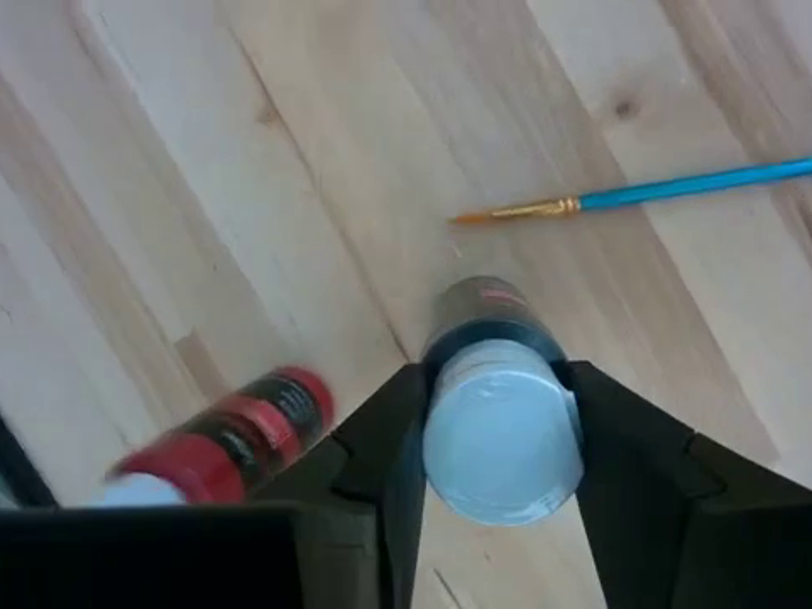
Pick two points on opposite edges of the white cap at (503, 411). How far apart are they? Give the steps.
Real size ≈ 3.0 cm
Edges: (503, 340), (503, 523)
Apparent size = 523 - 340 = 183 px
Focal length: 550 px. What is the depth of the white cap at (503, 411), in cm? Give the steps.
Depth = focal length * real size / apparent size = 550 * 3.0 / 183 = 9.0 cm
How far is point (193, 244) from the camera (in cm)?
20.7
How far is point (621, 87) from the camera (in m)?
0.167
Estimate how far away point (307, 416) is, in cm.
18.8
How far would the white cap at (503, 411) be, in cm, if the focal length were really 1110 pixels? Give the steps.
Depth = focal length * real size / apparent size = 1110 * 3.0 / 183 = 18.2 cm
